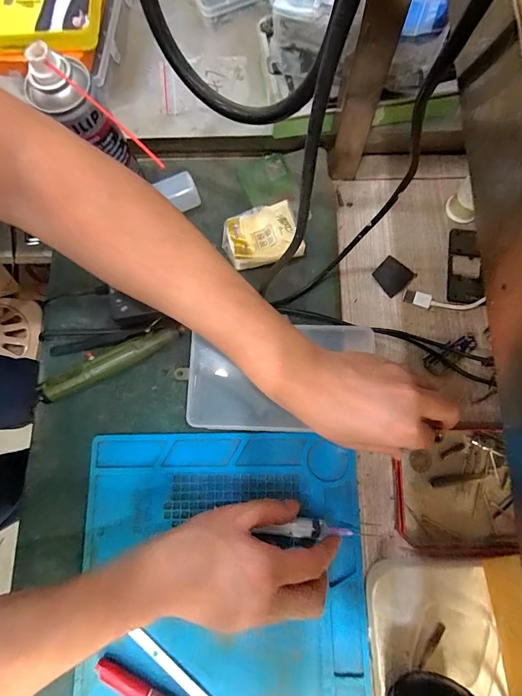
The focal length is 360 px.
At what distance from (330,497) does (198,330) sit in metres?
0.199

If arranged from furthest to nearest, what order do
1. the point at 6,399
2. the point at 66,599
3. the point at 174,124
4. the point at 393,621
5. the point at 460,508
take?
the point at 6,399, the point at 174,124, the point at 460,508, the point at 393,621, the point at 66,599

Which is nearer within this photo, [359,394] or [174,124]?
[359,394]

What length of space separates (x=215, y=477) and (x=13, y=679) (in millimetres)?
181

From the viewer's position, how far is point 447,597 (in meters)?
0.293

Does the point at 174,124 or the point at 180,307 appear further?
the point at 174,124

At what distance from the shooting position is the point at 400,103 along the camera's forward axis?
0.352 metres

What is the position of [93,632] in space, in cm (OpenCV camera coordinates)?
(-11.1, 18.9, 23.8)

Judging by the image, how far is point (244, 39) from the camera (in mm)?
397

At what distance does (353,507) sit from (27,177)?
35.6 centimetres

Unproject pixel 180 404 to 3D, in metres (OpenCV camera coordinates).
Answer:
(-0.080, 0.056, 0.356)

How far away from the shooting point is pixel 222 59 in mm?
404

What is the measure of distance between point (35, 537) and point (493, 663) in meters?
0.399

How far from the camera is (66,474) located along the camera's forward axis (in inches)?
13.65

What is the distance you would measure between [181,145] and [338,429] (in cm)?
35.2

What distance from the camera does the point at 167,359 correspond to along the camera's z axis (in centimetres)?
36.5

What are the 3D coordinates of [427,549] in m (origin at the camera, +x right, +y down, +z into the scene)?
(0.149, 0.181, 0.321)

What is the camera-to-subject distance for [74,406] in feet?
1.166

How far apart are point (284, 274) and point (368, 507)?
242 mm

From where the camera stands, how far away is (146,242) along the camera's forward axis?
23.2cm

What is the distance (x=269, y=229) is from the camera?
1.212 feet

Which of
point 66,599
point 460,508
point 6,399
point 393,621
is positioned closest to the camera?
point 66,599

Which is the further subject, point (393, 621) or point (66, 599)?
point (393, 621)
